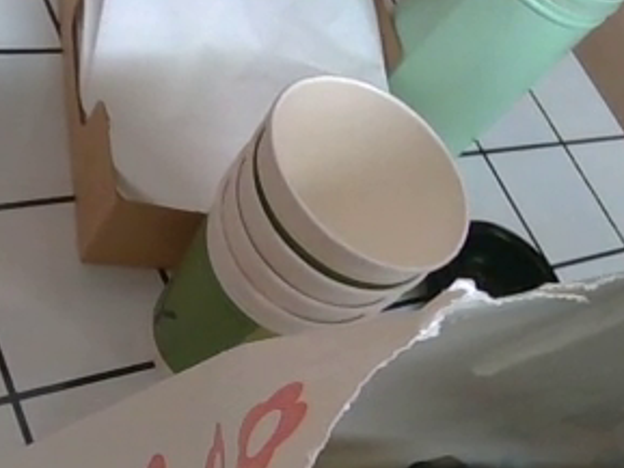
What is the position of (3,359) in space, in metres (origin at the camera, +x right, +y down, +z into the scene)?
(-0.141, 0.057, 0.375)

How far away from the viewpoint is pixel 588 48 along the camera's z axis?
86.7 cm

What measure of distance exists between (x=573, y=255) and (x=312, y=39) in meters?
0.255

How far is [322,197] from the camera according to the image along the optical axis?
30.6 centimetres

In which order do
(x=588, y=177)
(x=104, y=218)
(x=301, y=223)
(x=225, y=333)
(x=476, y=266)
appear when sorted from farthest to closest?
(x=588, y=177) → (x=476, y=266) → (x=104, y=218) → (x=225, y=333) → (x=301, y=223)

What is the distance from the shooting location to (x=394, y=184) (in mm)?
335

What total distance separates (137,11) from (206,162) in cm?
9.3

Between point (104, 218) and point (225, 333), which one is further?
point (104, 218)

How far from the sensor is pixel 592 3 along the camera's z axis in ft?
1.676

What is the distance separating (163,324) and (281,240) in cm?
11.6

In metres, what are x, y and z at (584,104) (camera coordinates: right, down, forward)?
(0.231, -0.109, 0.777)

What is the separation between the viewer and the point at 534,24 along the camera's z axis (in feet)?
1.713

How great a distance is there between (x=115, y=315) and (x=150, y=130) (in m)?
0.096

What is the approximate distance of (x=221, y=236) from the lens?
336 mm

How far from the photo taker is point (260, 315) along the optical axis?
0.336 meters

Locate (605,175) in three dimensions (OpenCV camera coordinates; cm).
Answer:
(23.7, -4.5, 73.2)

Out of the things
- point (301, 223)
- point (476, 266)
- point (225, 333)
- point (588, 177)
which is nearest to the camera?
point (301, 223)

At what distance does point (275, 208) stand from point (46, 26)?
0.872ft

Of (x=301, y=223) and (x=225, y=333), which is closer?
(x=301, y=223)

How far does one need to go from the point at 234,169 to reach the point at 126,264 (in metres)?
0.123

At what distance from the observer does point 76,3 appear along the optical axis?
471 mm

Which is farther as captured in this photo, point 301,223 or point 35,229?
point 35,229

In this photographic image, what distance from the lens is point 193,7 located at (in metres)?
0.490
